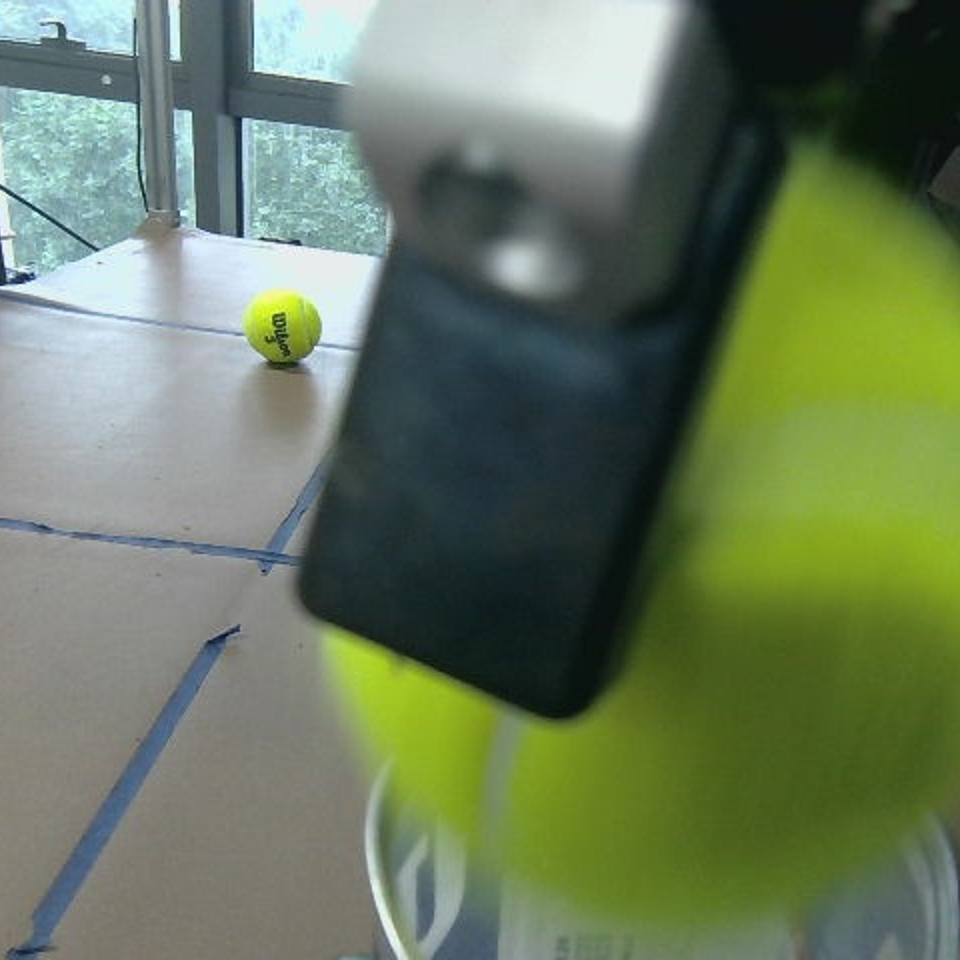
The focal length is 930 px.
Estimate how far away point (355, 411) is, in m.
0.086
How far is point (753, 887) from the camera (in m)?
0.111
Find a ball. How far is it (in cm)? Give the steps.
Location: (279, 321)
Edge pixels: (254, 297), (309, 352)
Size in the image = sqrt((309 - 254)^2 + (352 - 297)^2) = 78 px
True size: about 6.7 cm
Depth = focal length * true size / size in the image = 930 * 6.7 / 78 = 79.9 cm
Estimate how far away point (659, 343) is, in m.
0.080
